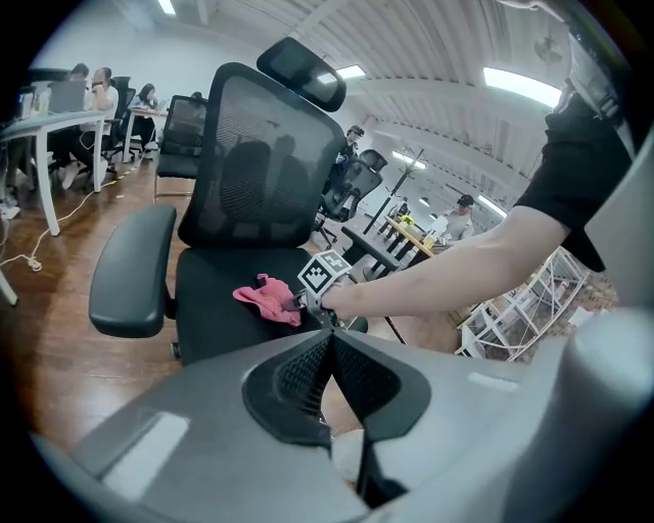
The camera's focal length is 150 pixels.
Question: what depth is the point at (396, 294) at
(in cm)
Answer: 24.9 cm

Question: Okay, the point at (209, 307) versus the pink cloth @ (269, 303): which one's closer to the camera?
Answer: The point at (209, 307)

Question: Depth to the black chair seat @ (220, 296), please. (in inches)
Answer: 12.4 in

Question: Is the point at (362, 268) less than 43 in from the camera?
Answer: No

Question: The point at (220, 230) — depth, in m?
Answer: 0.411 m

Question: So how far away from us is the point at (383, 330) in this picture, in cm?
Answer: 132.2 cm

